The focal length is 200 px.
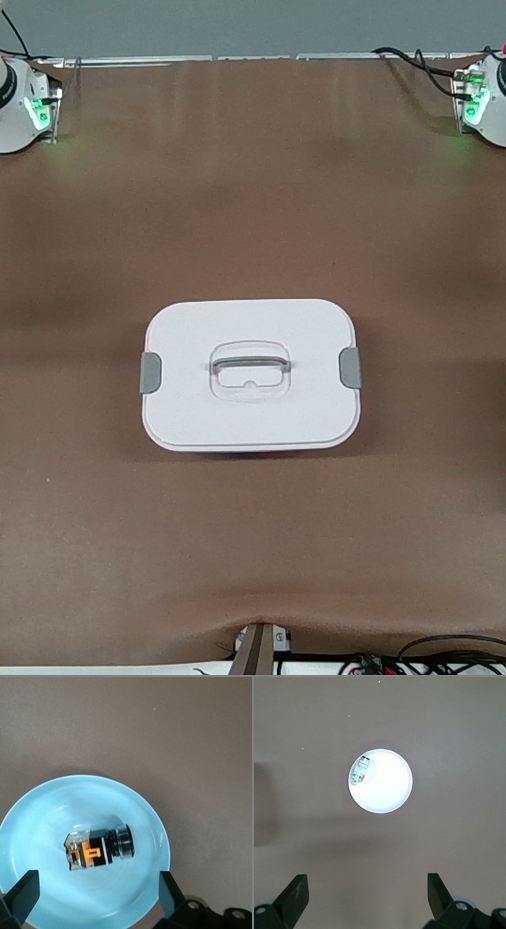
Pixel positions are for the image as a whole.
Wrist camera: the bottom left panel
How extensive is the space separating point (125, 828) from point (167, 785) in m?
0.069

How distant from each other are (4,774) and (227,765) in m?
0.247

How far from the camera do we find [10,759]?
8.15 inches

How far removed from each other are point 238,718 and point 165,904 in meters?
0.212

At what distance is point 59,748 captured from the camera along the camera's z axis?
0.696 feet

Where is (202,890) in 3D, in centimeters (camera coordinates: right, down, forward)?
(9.5, 10.9, 25.8)

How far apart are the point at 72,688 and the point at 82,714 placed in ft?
0.088

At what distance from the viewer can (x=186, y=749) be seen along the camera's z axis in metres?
0.230

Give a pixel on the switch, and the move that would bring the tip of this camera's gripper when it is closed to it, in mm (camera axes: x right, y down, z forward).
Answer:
(99, 849), offset (-5, -19, 33)

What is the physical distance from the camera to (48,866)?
225 mm

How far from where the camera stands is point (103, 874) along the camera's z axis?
0.768ft

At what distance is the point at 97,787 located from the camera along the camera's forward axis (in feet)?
0.701

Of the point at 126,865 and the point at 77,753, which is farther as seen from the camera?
the point at 126,865

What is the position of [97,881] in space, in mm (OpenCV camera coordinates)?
(-33, 92, 235)

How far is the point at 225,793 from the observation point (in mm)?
243

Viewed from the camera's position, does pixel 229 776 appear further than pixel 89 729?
Yes

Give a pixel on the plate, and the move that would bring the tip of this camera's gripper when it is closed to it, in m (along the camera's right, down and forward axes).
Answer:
(42, 823), offset (-0.070, -0.041, 0.054)

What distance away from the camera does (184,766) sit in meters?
0.233
